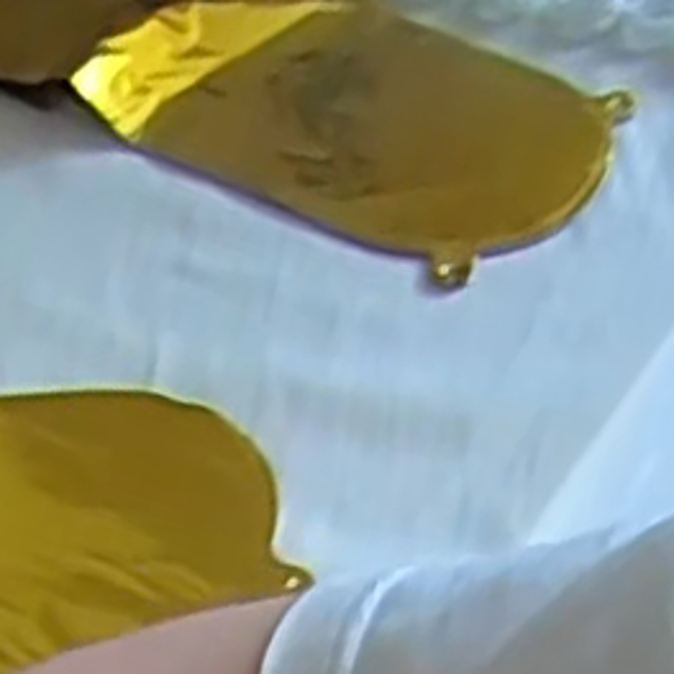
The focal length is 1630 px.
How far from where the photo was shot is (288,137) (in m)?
0.609

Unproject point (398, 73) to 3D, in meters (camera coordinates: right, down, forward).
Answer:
(0.023, -0.097, 0.613)

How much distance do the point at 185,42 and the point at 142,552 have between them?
0.230 m

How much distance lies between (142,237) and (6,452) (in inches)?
3.83

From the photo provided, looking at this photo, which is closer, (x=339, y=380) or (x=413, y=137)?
(x=339, y=380)

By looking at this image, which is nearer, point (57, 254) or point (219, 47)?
point (57, 254)

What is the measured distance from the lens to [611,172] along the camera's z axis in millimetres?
577

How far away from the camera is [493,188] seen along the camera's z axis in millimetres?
573

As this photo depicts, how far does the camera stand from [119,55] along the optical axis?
2.027ft

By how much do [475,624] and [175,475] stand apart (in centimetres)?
19.0

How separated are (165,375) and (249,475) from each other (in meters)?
0.048

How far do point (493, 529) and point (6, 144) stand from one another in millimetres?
251

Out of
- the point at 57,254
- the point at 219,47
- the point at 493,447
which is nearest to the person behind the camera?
the point at 493,447

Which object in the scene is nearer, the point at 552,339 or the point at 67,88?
the point at 552,339

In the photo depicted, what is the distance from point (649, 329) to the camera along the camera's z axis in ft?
1.776

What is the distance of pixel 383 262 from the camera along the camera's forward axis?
1.827ft

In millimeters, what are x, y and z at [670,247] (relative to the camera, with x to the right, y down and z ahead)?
(114, -31, 561)

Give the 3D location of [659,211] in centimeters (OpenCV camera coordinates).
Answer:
(11.2, -4.3, 57.1)

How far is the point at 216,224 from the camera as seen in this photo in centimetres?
57.4

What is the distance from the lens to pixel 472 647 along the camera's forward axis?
31.7 centimetres

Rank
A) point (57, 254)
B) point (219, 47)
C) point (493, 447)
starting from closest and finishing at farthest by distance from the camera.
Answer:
point (493, 447), point (57, 254), point (219, 47)

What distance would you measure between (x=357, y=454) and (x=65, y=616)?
0.104m

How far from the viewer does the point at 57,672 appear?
0.364 m
